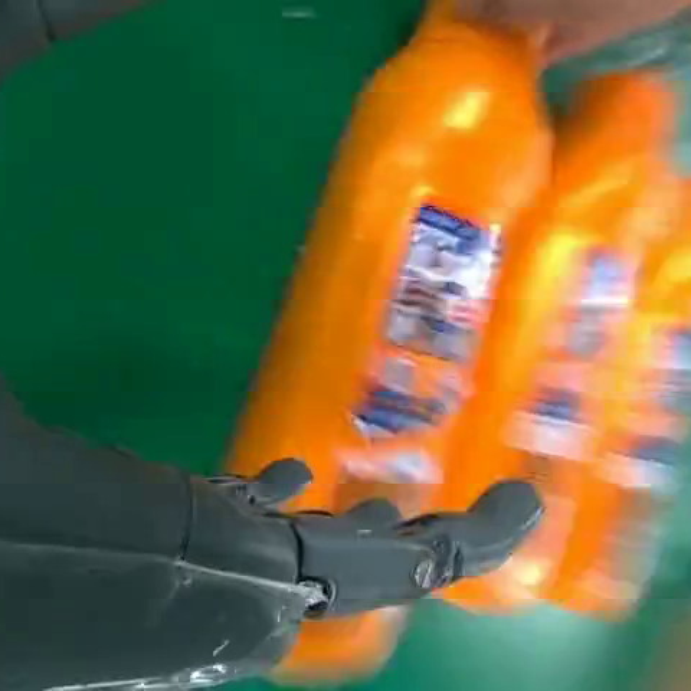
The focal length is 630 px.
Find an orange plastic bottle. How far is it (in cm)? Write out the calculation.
Position in the image: (586, 226)
Opposite edges: (472, 608), (634, 72)
Size in the image = sqrt((634 - 472)**2 + (608 - 72)**2) = 560 px
Physical size ~ 26.5 cm
Depth = focal length * physical size / size in the image = 630 * 26.5 / 560 = 29.8 cm
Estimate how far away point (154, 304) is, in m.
0.23
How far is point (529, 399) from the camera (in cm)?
28.5
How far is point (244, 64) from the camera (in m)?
0.22
